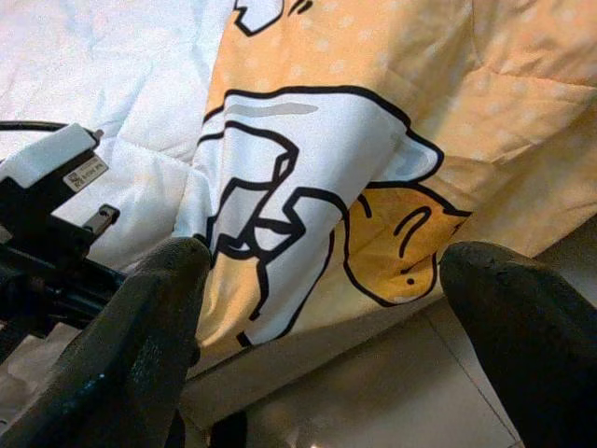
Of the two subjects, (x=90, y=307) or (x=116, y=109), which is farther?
(x=116, y=109)

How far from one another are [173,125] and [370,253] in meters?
0.200

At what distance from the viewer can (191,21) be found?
364mm

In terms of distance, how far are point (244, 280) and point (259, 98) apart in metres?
0.133

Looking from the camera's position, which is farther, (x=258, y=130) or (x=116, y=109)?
(x=116, y=109)

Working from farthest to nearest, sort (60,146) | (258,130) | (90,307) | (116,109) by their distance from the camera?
1. (116,109)
2. (258,130)
3. (90,307)
4. (60,146)

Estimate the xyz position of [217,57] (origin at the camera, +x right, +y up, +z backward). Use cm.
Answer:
(-6.6, 13.4, -30.6)

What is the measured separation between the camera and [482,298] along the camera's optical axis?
8.3cm

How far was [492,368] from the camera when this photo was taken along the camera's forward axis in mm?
83

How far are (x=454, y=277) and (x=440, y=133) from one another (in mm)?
229

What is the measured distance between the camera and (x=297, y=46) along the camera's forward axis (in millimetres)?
274

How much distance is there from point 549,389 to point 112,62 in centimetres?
40.9

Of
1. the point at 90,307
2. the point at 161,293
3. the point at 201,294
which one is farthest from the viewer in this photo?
the point at 90,307

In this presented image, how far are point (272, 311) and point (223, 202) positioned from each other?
7.6 cm

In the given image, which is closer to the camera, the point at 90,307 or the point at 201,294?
the point at 201,294

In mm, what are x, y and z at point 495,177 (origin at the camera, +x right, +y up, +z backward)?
(173, 39, -331)

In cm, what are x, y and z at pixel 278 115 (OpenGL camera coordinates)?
(-1.4, 7.3, -26.0)

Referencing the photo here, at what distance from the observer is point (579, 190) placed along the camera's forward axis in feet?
1.271

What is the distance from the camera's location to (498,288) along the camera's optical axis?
0.076 meters

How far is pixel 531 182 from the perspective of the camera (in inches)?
15.16

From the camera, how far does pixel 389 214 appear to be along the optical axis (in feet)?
1.029

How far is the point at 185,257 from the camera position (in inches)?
3.48

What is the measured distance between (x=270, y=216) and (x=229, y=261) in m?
0.037
